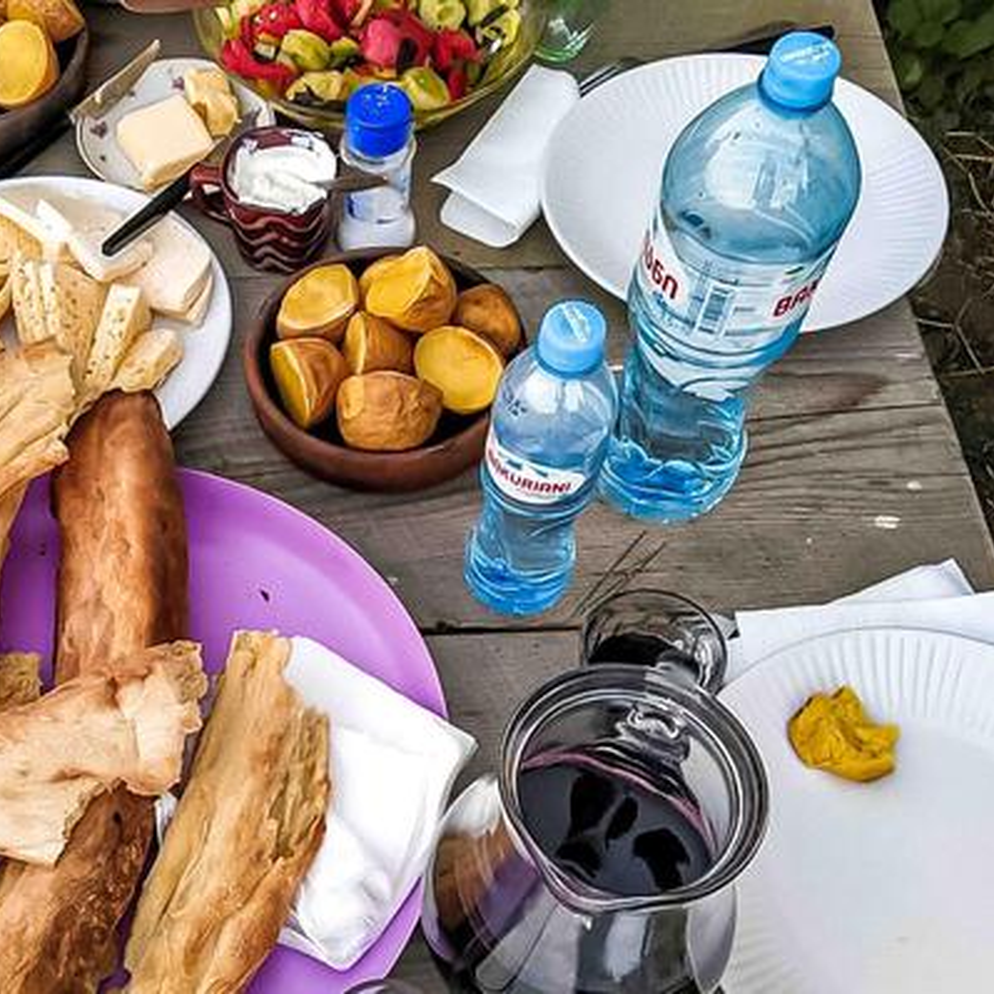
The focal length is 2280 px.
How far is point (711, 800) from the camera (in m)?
0.888
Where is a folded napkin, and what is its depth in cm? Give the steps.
Location: (364, 805)
Endpoints: (347, 967), (379, 681)
Size in pixels = √((379 − 347)² + (967 − 681)²) = 288 px
Physical size ≈ 13.1 cm
Depth = focal length × physical size / size in pixels = 2280 × 13.1 / 288 = 103.7 cm
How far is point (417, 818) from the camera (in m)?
1.033
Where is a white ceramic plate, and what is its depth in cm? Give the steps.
Location: (641, 145)
Endpoints: (551, 145), (945, 220)
Size in pixels = √((945 − 551)² + (220 − 145)²) = 401 px
Physical size ≈ 22.9 cm
Depth = focal length × physical size / size in pixels = 2280 × 22.9 / 401 = 130.2 cm
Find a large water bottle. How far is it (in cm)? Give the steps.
Location: (728, 277)
Endpoints: (643, 516), (813, 38)
Size in pixels = √((813 − 643)² + (516 − 38)²) = 507 px
Physical size ≈ 24.4 cm
Depth = focal length × physical size / size in pixels = 2280 × 24.4 / 507 = 109.7 cm
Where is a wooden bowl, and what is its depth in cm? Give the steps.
Location: (325, 437)
Endpoints: (250, 332), (452, 477)
Size in pixels = √((452 − 250)² + (477 − 332)²) = 249 px
Physical size ≈ 12.8 cm
Depth = focal length × physical size / size in pixels = 2280 × 12.8 / 249 = 117.2 cm
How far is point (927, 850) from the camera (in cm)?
104.2
